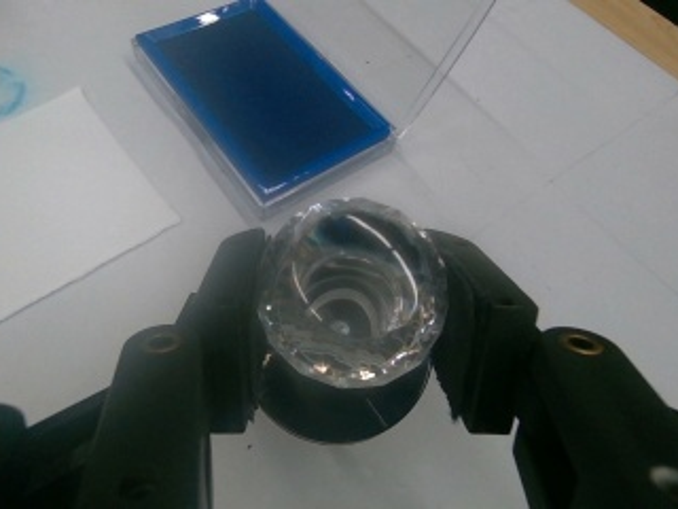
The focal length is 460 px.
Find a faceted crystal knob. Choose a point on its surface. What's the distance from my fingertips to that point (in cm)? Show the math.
Where the fingertips would meet: at (342, 281), depth: about 11.2 cm
Faceted crystal knob: at (352, 304), depth: about 9.1 cm
Forward = object depth - fingertip depth = 9.1 - 11.2 = -2.1 cm
Right of the fingertips: about 0.0 cm
Down from the fingertips: about 0.3 cm
Distance = sqrt(forward^2 + right^2 + down^2) = sqrt((-2.1)^2 + 0.0^2 + 0.3^2) = 2.1 cm
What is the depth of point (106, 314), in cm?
19.8
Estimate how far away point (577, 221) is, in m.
0.250
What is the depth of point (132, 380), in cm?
6.4
